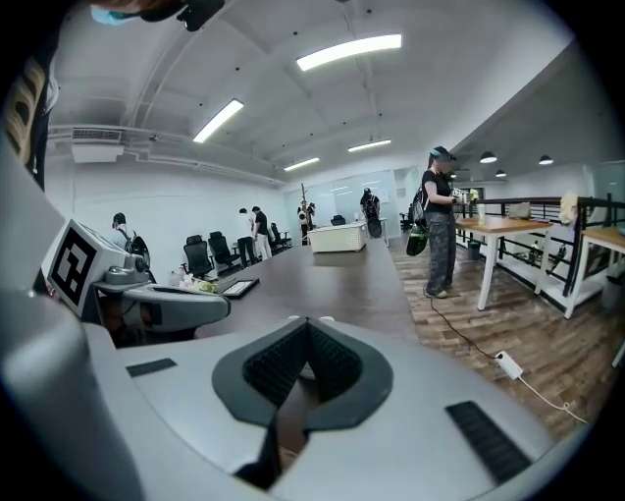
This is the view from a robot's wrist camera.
> which one is more distant pixel (282, 219) or pixel (352, 118)
Reply in plain English.
In this photo, of pixel (282, 219) and pixel (352, 118), the more distant one is pixel (282, 219).
> the camera and pixel (293, 166) more than 10 metres apart? Answer yes or no.
no
> Roughly how much farther back than pixel (189, 226) is pixel (289, 159) (m)? Reply in plain English.
Relative to pixel (189, 226), pixel (289, 159) is further back by 2.13 metres.
> Of pixel (338, 350) and pixel (406, 135), which sits deeper in the scene? Reply in plain English.
Between pixel (338, 350) and pixel (406, 135), the object deeper in the scene is pixel (406, 135).
> Pixel (352, 118) to pixel (289, 159), how far (m)? Reply in plain English.
Pixel (352, 118) and pixel (289, 159) sit about 2.67 metres from each other.
